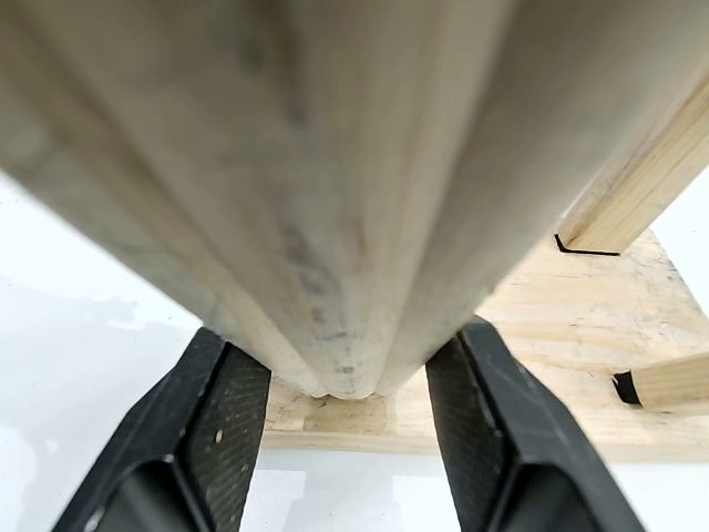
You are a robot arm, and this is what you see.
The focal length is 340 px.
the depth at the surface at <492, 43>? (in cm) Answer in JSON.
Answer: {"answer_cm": 2.7}
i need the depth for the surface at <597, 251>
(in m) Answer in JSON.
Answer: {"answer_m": 0.172}
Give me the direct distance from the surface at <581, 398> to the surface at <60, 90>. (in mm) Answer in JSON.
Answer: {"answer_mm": 165}
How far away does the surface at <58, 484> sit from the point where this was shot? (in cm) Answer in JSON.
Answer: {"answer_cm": 13.2}
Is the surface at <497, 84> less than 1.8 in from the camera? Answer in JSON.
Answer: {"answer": true}
